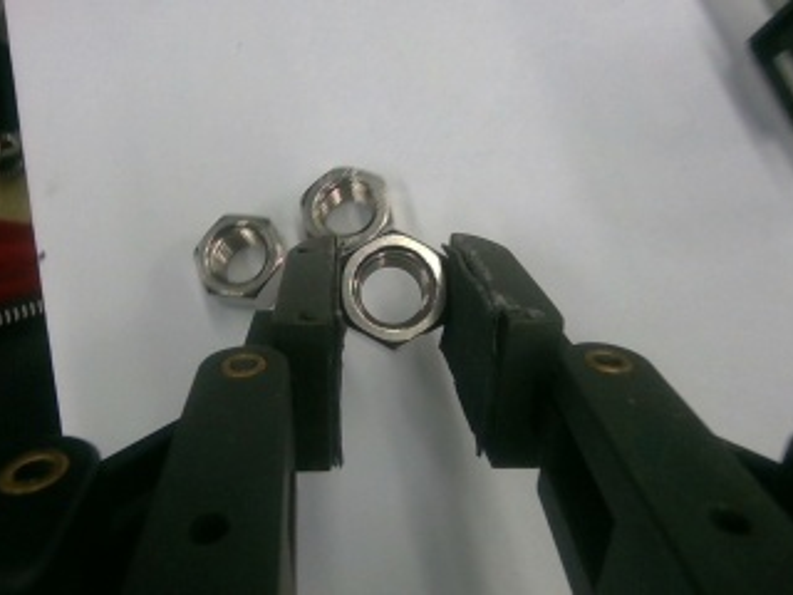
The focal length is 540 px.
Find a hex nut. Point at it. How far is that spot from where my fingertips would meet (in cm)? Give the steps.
Where the fingertips would meet: pixel (398, 328), depth ≈ 11.2 cm
Hex nut: pixel (239, 231), depth ≈ 13.0 cm
Ahead = object depth - fingertip depth = 13.0 - 11.2 = 1.8 cm
Right of the fingertips ≈ -3.7 cm
Down from the fingertips ≈ -2.2 cm
Total distance = sqrt(ahead^2 + right^2 + down^2) = sqrt(1.8^2 + (-3.7)^2 + (-2.2)^2) = 4.7 cm
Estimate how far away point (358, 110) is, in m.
0.146
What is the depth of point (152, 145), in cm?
14.9
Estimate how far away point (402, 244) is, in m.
0.096
